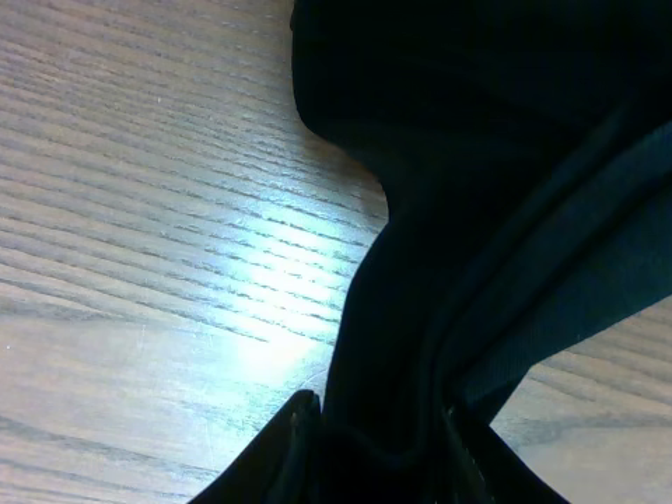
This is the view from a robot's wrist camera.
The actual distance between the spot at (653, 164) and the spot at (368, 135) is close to 10 cm.
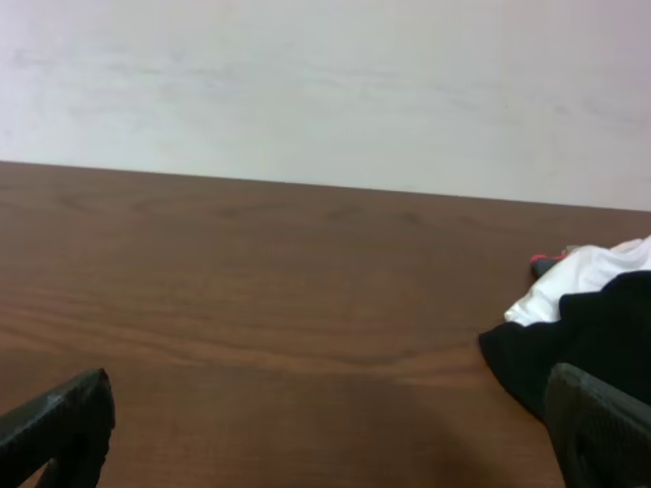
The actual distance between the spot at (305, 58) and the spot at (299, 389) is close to 40 cm.
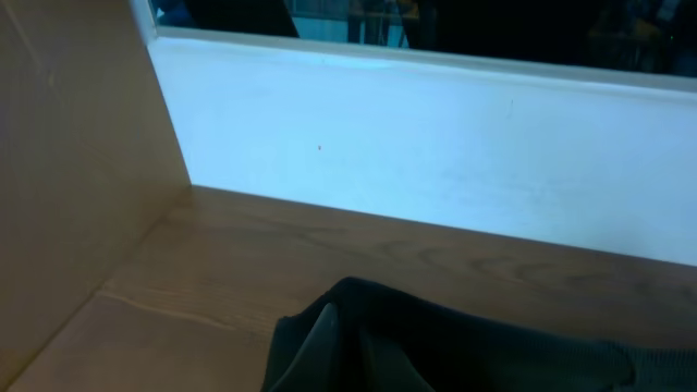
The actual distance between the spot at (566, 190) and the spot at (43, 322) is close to 98 cm.
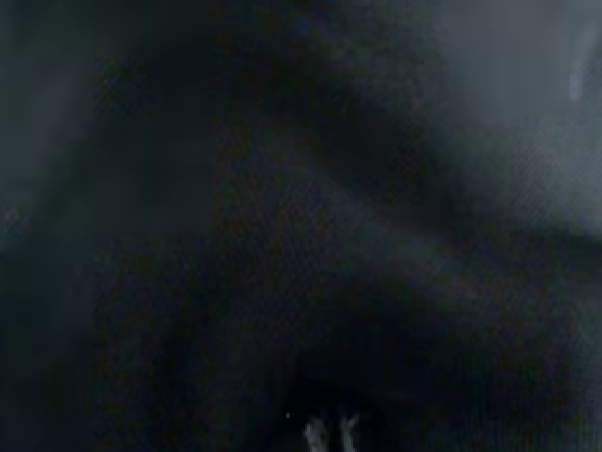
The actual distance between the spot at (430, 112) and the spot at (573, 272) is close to 4 cm.
